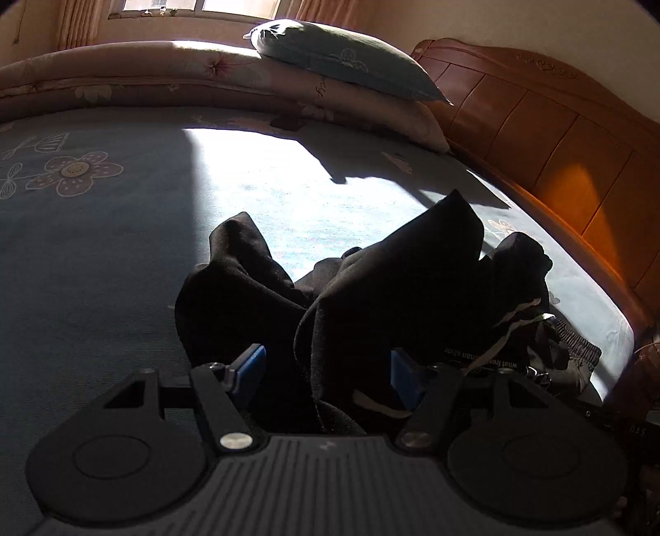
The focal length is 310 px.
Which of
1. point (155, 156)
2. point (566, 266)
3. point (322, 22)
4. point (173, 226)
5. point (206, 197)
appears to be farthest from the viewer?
point (322, 22)

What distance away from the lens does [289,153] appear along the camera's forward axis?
589 millimetres

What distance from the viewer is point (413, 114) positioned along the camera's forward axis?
100.7 centimetres

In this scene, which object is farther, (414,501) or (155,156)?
(155,156)

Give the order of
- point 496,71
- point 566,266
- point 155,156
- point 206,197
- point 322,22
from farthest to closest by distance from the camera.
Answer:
1. point 322,22
2. point 496,71
3. point 566,266
4. point 155,156
5. point 206,197

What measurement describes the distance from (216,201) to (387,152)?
0.62 meters

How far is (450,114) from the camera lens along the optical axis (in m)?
1.21

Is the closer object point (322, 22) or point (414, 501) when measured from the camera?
point (414, 501)

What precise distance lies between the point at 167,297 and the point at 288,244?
0.15 meters

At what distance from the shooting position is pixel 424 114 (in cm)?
105.3

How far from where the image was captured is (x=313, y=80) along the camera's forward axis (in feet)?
2.65

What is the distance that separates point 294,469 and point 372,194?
0.54 meters

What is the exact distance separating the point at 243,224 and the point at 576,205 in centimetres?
104.1

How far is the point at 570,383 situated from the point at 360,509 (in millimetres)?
379

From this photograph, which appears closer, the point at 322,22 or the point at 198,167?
the point at 198,167

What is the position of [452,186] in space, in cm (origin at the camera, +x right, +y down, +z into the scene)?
(34.9, -25.6, 78.4)

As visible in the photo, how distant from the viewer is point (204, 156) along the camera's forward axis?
0.47 m

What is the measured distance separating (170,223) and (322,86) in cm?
75.6

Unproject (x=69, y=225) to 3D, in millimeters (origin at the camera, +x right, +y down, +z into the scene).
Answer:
(-299, -62, 258)

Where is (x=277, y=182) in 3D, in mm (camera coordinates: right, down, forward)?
(-79, -152, 468)

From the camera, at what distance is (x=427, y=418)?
0.07m

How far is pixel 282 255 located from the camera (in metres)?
0.33

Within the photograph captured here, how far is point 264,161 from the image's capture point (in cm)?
52.1
